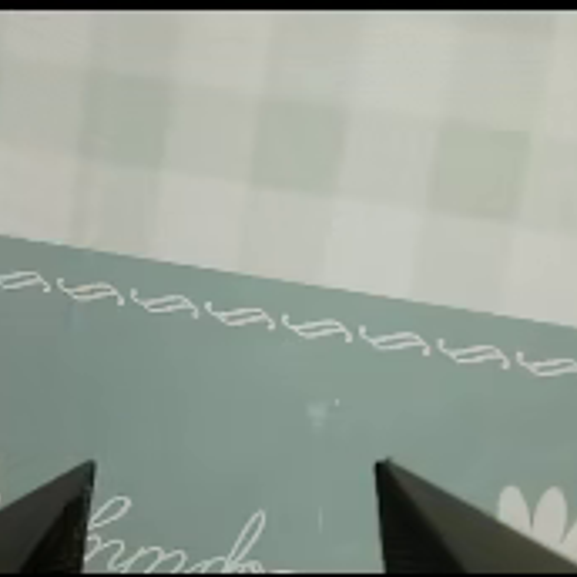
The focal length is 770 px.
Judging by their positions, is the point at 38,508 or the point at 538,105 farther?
the point at 538,105

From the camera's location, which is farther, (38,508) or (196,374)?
(196,374)

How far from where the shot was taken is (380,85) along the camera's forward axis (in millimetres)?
346

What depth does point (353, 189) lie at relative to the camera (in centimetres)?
34.8

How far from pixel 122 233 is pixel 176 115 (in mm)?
58

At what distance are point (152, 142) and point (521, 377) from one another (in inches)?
7.71

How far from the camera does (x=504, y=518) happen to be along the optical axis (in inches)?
13.88

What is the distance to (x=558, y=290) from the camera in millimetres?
350

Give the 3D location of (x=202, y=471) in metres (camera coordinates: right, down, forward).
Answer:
(-0.040, 0.085, 0.352)

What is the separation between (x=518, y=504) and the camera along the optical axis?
352 mm

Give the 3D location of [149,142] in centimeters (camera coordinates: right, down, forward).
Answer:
(-6.3, -6.6, 34.7)

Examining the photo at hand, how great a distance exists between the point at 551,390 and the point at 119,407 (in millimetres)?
196

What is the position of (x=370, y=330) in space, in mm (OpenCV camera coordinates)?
(37, 19, 350)

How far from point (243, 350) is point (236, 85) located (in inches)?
4.66

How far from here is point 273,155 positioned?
348mm

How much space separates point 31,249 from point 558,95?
0.242 metres

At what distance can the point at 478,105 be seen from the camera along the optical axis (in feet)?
1.138

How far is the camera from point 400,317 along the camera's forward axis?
350mm

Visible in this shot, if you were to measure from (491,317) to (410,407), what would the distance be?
5.4 cm

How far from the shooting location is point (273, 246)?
349 mm

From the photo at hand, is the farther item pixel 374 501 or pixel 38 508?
pixel 374 501
